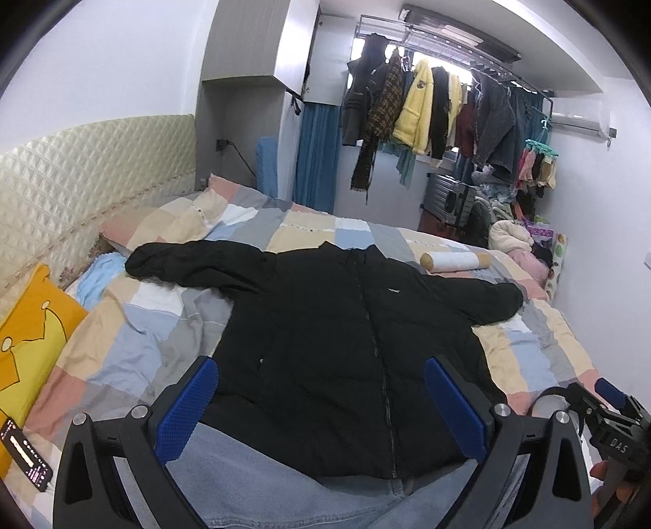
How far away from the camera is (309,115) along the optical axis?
6.556ft

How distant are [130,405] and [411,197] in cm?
280.3

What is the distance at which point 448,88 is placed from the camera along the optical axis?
3.510 ft

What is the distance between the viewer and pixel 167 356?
0.41m

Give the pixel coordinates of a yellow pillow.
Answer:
[29,326]

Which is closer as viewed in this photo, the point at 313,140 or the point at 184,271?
the point at 184,271

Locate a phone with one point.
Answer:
[27, 456]

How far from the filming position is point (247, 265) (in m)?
0.63

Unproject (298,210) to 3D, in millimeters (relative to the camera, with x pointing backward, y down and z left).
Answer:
(-1215, -372, 121)

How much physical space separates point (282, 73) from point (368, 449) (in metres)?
1.72

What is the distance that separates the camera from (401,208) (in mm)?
2567

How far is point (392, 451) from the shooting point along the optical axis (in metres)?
0.29

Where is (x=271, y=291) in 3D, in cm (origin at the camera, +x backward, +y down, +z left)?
(-60.1, 1.5, 12.3)

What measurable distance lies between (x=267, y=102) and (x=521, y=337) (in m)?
1.89

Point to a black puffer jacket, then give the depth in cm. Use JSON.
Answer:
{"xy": [346, 326], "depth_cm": 51.6}

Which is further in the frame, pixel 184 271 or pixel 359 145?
pixel 359 145

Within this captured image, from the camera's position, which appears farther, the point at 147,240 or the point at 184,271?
the point at 147,240

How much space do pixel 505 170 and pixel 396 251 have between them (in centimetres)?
135.4

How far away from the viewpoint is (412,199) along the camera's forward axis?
2505mm

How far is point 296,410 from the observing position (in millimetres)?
334
